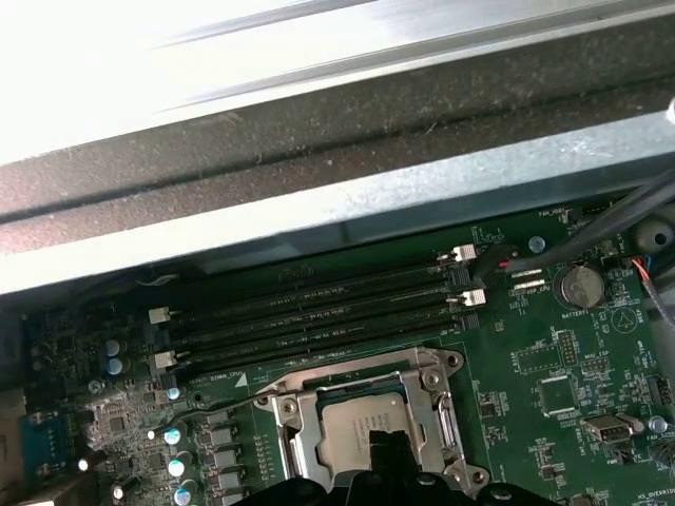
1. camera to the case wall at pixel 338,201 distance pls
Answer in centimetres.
around 5.8 cm
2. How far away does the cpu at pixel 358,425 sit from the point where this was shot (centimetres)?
around 19.2 cm
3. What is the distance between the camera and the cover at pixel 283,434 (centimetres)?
around 19.5 cm
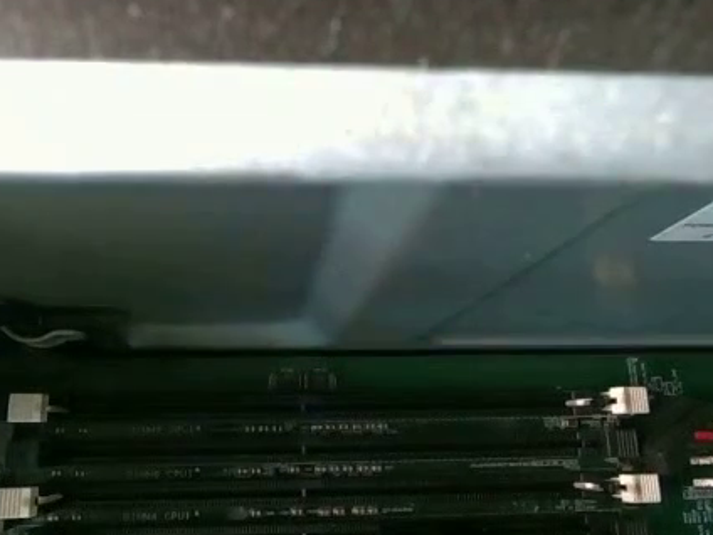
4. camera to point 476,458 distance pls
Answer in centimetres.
around 17.0 cm
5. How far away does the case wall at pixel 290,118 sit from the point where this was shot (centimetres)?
around 2.8 cm
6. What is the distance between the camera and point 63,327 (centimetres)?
around 14.4 cm
